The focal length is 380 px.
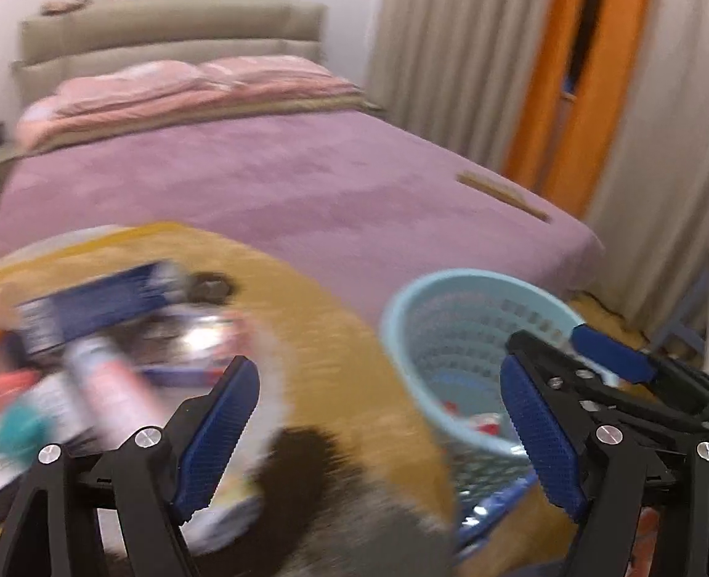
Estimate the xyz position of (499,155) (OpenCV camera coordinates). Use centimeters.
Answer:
(77.7, -71.1, 184.5)

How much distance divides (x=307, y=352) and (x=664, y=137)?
1761mm

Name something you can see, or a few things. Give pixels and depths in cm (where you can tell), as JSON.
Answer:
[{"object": "pink tube", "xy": [113, 389]}, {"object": "light blue mesh trash basket", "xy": [461, 340]}, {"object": "dark blue packet", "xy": [98, 306], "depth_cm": 23.1}, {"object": "wooden stick", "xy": [504, 195], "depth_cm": 112.5}, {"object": "purple cover", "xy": [283, 180], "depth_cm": 102.4}, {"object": "yellow cover", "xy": [313, 322], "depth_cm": 32.4}]

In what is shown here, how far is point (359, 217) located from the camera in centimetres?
90.3

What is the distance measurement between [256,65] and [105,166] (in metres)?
0.994

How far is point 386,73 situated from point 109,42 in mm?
1870

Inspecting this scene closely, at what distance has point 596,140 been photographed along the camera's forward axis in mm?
1417

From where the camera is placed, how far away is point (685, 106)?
1000 millimetres

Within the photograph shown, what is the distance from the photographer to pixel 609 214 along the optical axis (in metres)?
1.492

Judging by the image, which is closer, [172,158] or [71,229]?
[71,229]

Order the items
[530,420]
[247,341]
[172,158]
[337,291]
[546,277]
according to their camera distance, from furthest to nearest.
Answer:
[172,158], [546,277], [337,291], [247,341], [530,420]

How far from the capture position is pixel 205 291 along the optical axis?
1.089 ft

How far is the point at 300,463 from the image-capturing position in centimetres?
22.6

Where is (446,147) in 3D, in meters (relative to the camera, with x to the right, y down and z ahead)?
(0.566, -0.867, 2.175)

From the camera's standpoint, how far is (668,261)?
1.291 m

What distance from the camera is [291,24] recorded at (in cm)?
193.5

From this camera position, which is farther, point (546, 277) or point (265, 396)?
point (546, 277)

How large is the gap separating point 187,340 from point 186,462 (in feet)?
0.713
